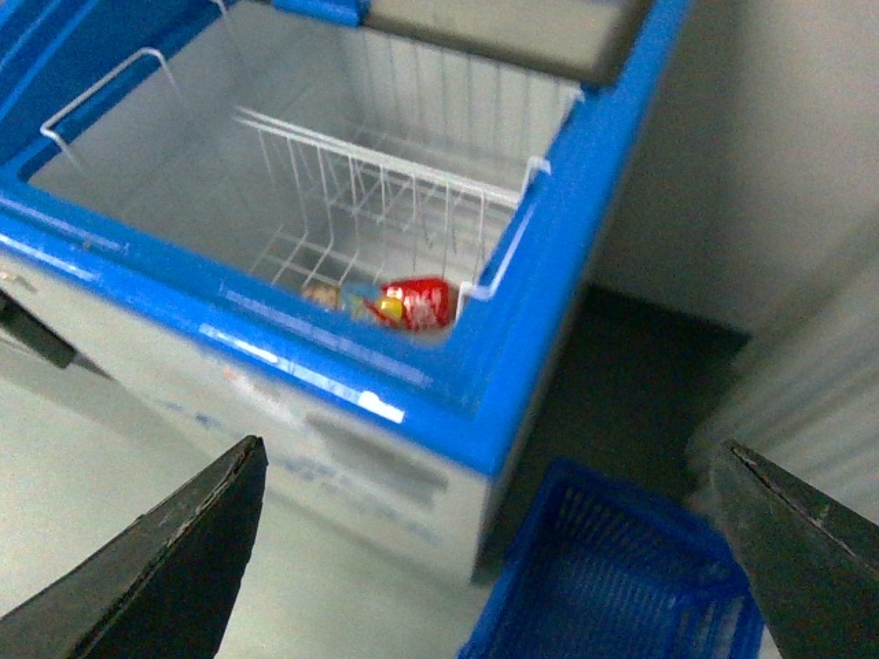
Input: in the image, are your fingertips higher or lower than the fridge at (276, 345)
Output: lower
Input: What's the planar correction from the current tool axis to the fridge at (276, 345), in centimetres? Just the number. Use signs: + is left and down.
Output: (10.3, 9.3)
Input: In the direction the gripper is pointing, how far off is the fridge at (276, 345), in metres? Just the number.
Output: 0.194
